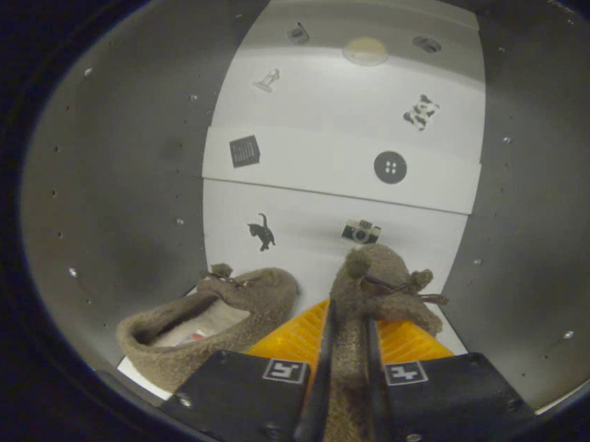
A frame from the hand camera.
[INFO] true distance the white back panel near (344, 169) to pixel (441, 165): 11.2 cm
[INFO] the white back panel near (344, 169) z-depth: 23.2 cm
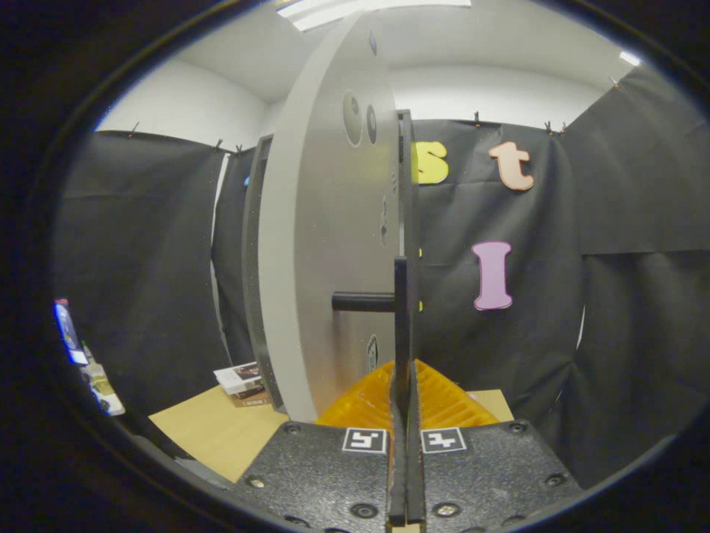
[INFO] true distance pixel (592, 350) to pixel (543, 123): 121.6 cm
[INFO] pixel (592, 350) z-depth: 50.3 cm
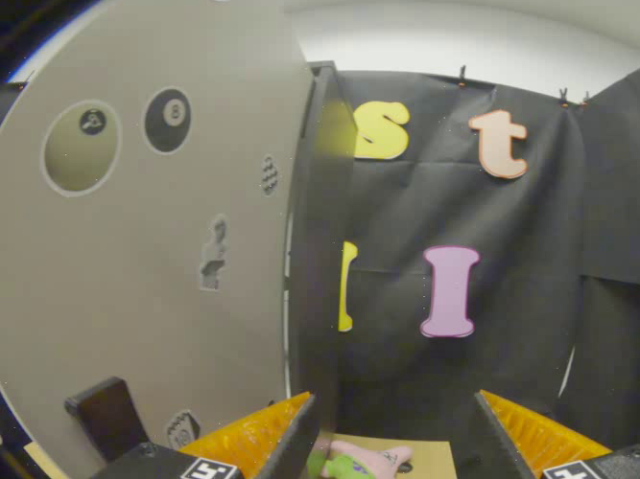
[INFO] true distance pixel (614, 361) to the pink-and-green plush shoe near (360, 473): 74.3 cm
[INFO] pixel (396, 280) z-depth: 82.0 cm
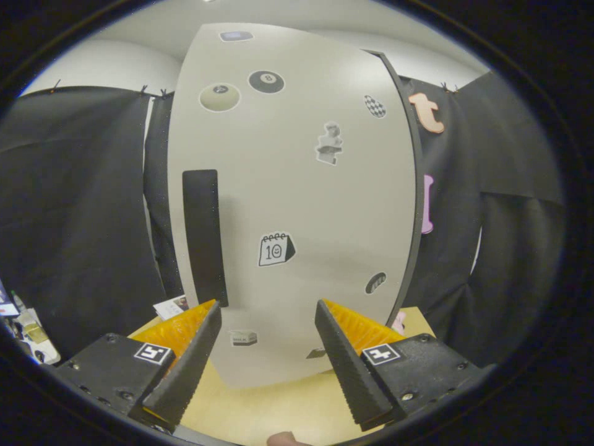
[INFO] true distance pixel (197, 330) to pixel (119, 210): 102.3 cm
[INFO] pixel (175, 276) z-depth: 93.5 cm
